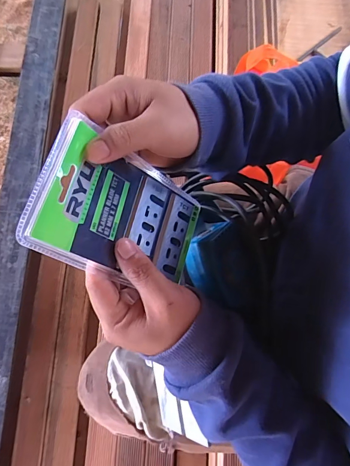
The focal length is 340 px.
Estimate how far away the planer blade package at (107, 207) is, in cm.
27.6
